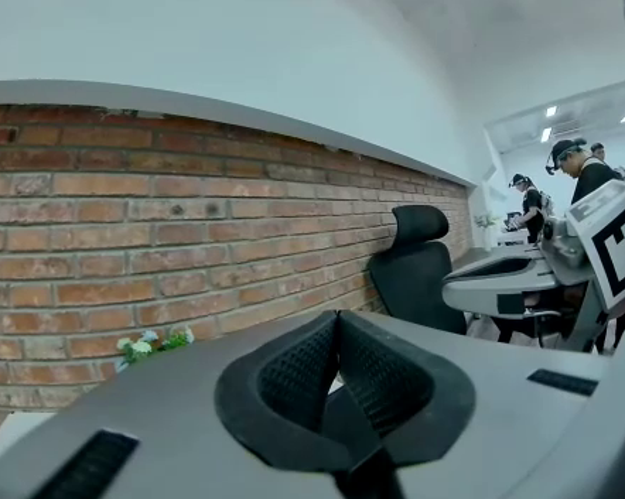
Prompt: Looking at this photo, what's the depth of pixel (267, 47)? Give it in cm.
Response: It's roughly 45.7 centimetres from the lens.

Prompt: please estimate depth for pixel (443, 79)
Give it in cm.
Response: Maybe 180.1 centimetres.

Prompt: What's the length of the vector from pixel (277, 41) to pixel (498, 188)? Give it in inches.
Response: Best guess: 195.8 inches.

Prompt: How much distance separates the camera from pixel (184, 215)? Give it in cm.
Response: Around 50.6 centimetres.

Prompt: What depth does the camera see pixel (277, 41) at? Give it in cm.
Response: About 47.5 centimetres from the camera.

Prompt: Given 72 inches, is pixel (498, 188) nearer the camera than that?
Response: no

